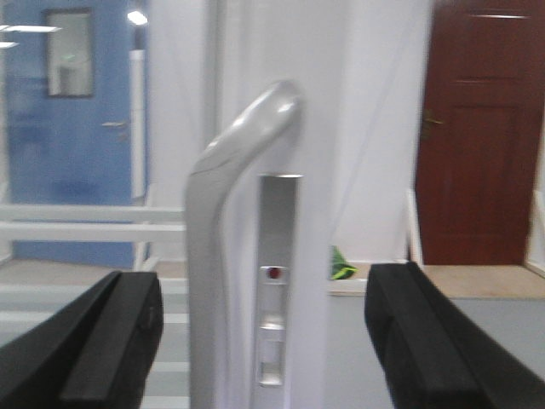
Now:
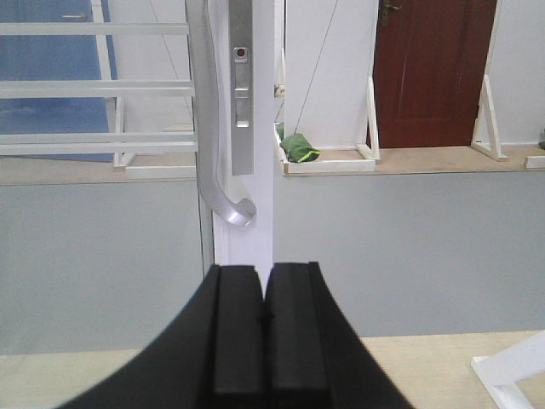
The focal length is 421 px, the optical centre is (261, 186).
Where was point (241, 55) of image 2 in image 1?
[274, 277]
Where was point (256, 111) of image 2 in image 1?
[294, 354]
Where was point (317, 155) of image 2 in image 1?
[353, 272]
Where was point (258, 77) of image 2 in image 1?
[299, 308]
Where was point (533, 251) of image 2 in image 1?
out of view
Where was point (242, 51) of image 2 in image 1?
[276, 271]
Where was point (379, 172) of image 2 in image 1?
hidden
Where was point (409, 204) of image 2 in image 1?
hidden
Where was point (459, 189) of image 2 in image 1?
[521, 324]
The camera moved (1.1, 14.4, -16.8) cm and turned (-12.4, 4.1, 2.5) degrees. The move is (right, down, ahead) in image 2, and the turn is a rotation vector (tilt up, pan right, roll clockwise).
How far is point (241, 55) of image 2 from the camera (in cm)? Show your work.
Match in image 1: (274, 277)
Lens distortion: small
Without the rotation = (274, 277) rotated by (12.4, -4.1, -2.5) degrees = (246, 185)
Parallax in y = 185 - 55 = 130 px
Pixels from centre = 185 - 186 = -1 px
Depth = (focal length * move down - pixels from centre * move ahead) / parallax = (421 * 14.4 - (-1) * (-16.8)) / 130 = (6062.4 - 16.8) / 130 = 6045.6 / 130 = 46.5 cm
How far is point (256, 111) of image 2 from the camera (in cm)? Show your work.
Match in image 1: (294, 354)
Lens distortion: small
Without the rotation = (294, 354) rotated by (12.4, -4.1, -2.5) degrees = (268, 254)
Parallax in y = 254 - 111 = 143 px
Pixels from centre = 254 - 186 = 68 px
Depth = (focal length * move down - pixels from centre * move ahead) / parallax = (421 * 14.4 - 68 * (-16.8)) / 143 = (6062.4 - (-1142.4)) / 143 = 7204.8 / 143 = 50.4 cm
